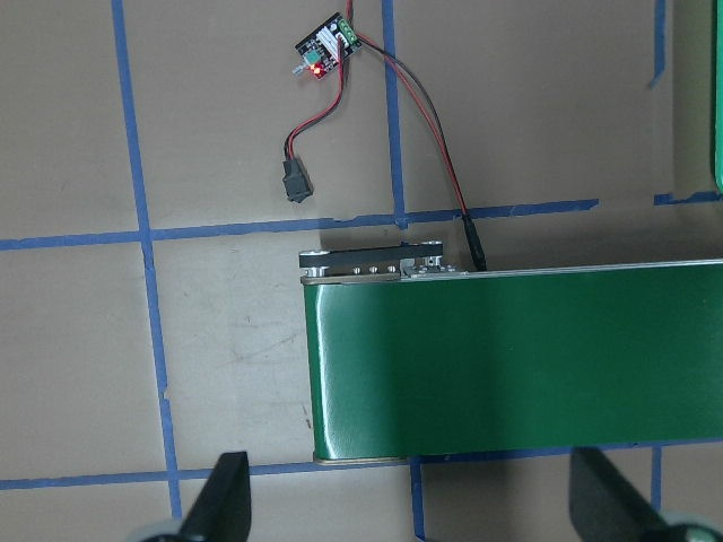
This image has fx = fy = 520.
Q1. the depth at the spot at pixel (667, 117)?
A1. Approx. 48.0 cm.

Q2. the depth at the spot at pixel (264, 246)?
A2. Approx. 49.3 cm.

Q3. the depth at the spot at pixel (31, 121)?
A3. Approx. 47.6 cm.

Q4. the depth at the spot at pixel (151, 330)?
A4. Approx. 50.2 cm.

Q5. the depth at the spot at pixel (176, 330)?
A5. Approx. 50.2 cm.

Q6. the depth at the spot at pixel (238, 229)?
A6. Approx. 49.1 cm.

